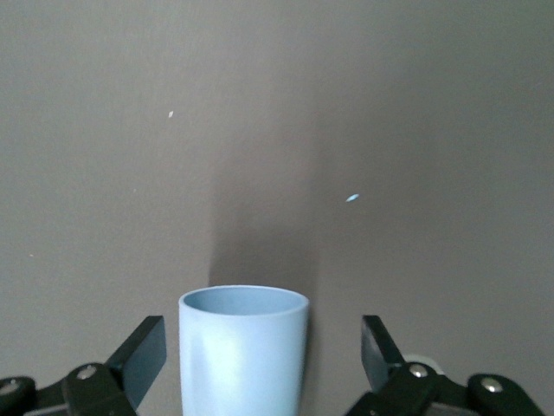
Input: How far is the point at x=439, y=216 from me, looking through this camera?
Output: 26.4 centimeters
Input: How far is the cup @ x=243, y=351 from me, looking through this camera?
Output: 17.1 centimeters
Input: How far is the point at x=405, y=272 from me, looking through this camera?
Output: 25.6 centimeters
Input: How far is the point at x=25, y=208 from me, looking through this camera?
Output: 24.4 centimeters
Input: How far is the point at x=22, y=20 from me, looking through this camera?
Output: 26.4 centimeters
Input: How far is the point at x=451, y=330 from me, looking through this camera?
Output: 25.2 centimeters
